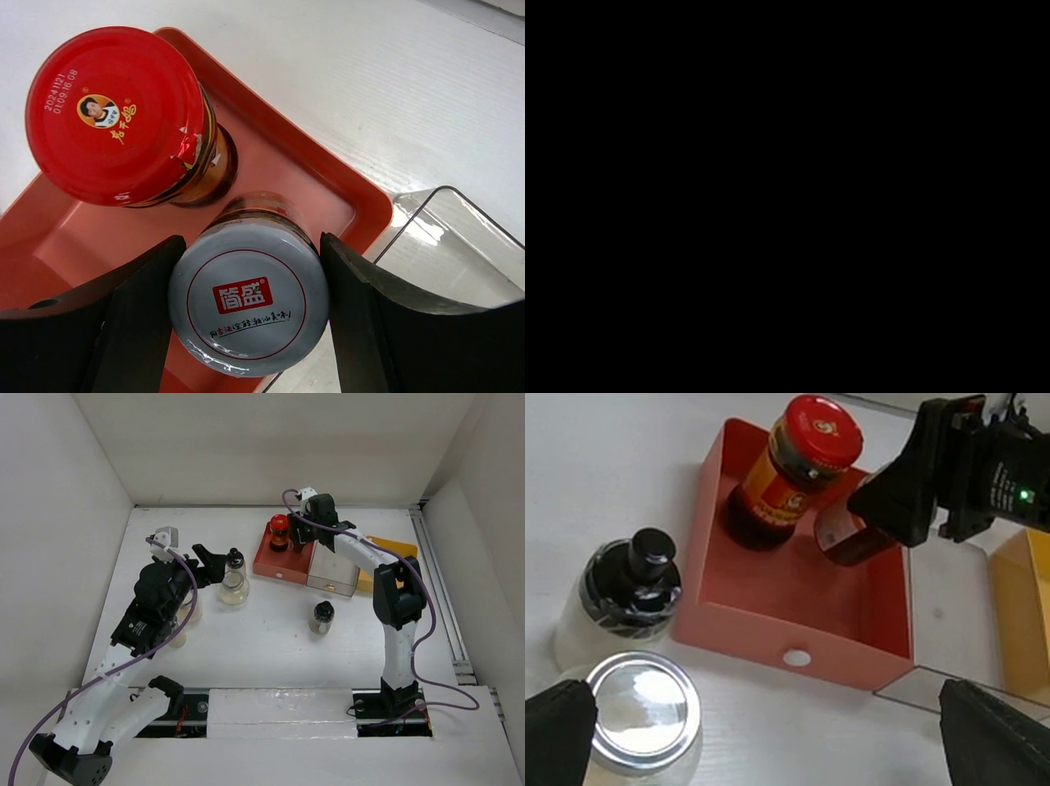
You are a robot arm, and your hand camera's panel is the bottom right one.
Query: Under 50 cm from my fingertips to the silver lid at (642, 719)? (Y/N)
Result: Y
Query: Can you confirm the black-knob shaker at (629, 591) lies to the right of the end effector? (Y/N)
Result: N
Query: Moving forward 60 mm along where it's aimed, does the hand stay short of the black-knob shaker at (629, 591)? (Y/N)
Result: Y
